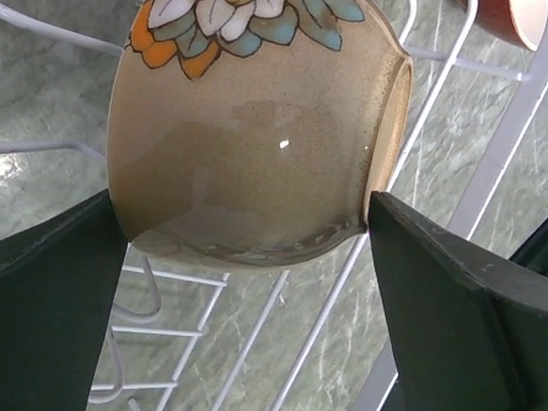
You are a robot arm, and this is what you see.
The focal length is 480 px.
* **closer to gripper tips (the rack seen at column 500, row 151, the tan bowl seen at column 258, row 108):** tan bowl
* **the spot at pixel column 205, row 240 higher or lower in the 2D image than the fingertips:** lower
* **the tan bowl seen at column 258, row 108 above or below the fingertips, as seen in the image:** above
